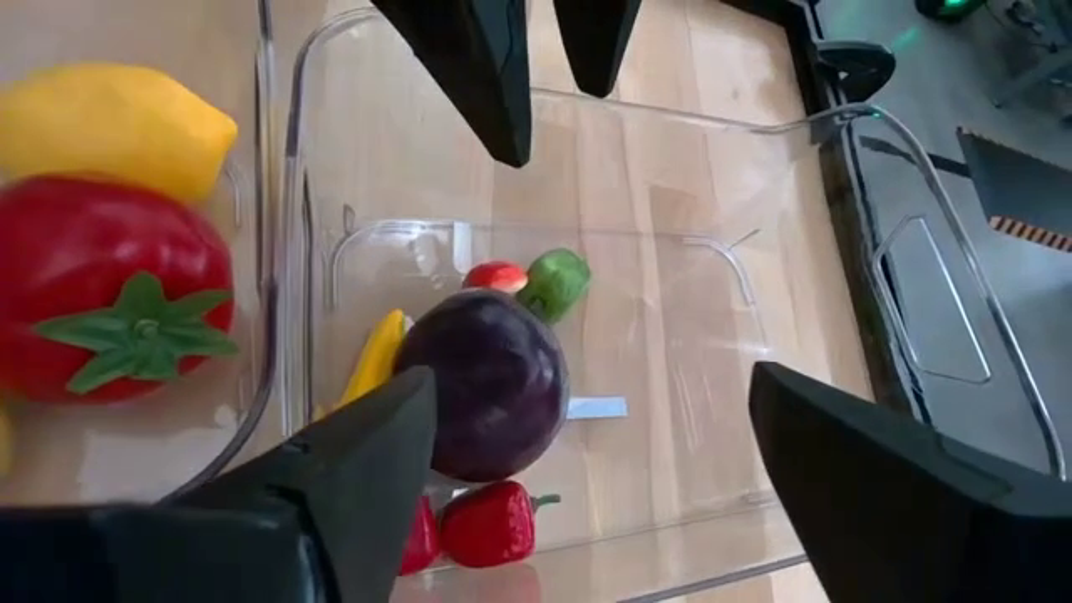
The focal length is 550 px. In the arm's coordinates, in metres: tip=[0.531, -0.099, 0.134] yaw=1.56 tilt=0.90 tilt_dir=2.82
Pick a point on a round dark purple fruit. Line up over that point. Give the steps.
Round dark purple fruit: pixel (483, 384)
Going straight down, the gripper lands at: (455, 479)
Error right in the picture ≈ 0.003 m
Error up in the picture ≈ 0.029 m
Picture right, in the arm's axes = (cos(yaw), sin(yaw)) = (cos(1.56), sin(1.56)) = (0.011, 1.000)
Picture up, in the arm's axes = (-sin(yaw), cos(yaw)) = (-1.000, 0.011)
Move = error right × picture right + error up × picture up = 0.003 × (0.011, 1.000) + 0.029 × (-1.000, 0.011) = (-0.029, 0.003) m
Target = tip + move = (0.531, -0.099) + (-0.029, 0.003) = (0.502, -0.096) m
Length of the move = √((-0.029)² + 0.003²) = 0.029 m
Lined up before the move (within 0.02 m)? 0.029 ≥ 0.02, so no
